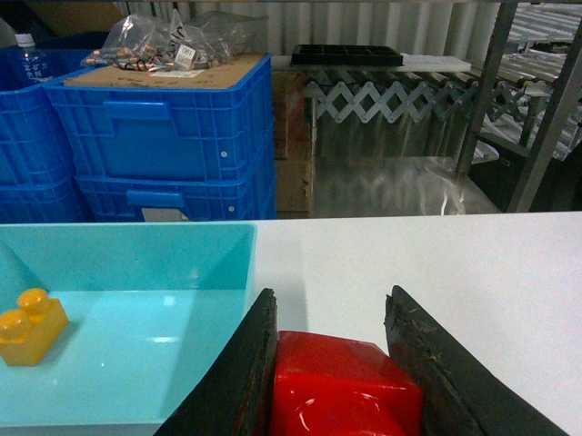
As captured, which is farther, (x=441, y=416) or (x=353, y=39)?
(x=353, y=39)

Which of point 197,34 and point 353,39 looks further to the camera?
point 353,39

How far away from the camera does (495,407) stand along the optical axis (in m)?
0.063

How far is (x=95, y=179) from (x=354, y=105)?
107.5 centimetres

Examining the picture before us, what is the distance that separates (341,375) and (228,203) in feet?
1.972

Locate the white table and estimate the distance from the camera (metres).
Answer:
(437, 262), 0.541 metres

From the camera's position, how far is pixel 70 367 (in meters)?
0.375

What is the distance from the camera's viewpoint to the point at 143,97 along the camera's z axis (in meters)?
0.569

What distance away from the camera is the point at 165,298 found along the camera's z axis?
45.9cm

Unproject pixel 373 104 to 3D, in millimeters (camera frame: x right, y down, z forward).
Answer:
(319, -501, 1492)

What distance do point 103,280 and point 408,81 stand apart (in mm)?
1373

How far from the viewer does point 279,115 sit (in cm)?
98.7

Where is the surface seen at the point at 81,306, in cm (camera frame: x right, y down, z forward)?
(-26.1, 9.8, 44.7)

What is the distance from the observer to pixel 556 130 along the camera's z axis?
919 millimetres

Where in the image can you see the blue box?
[127, 262]

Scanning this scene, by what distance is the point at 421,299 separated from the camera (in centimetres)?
47.7

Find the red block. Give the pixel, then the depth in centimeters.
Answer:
(341, 390), 7.5 centimeters

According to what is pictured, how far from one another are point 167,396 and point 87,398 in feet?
0.246

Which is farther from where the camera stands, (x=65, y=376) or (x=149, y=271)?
(x=149, y=271)

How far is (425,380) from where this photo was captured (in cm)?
7.4
